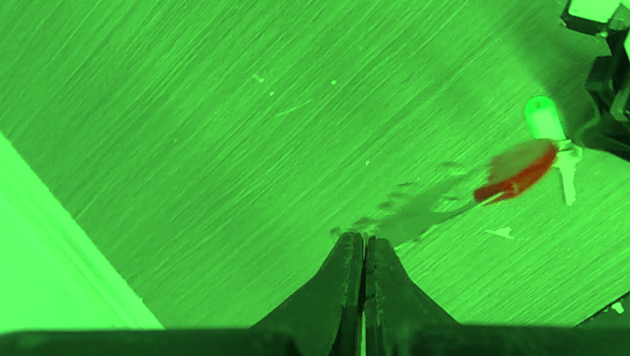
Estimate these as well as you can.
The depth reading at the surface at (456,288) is 43.1 centimeters.
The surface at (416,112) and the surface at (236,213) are 18.8 centimeters apart.
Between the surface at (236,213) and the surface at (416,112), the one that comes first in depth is the surface at (416,112).
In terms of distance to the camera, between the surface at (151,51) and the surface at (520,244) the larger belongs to the surface at (151,51).
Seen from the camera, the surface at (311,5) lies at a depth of 43.0 centimeters.
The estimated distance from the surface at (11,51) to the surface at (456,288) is 47.4 centimeters.
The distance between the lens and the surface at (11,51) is 52.6 centimeters.
